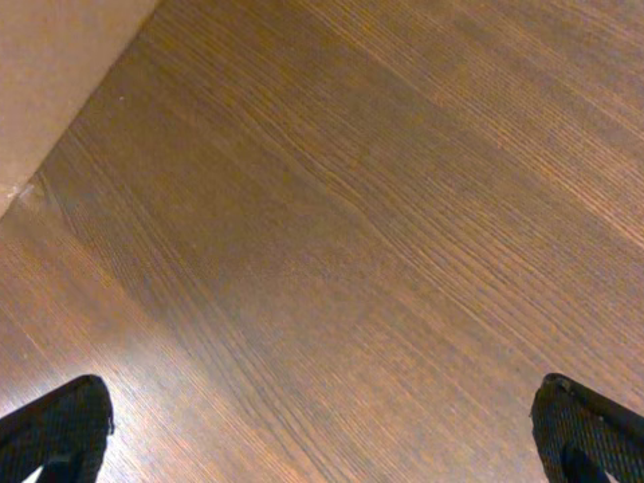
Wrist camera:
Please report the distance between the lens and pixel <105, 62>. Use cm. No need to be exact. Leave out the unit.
40

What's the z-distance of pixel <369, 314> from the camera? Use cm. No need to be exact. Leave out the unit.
33

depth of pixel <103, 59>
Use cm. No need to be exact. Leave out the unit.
40

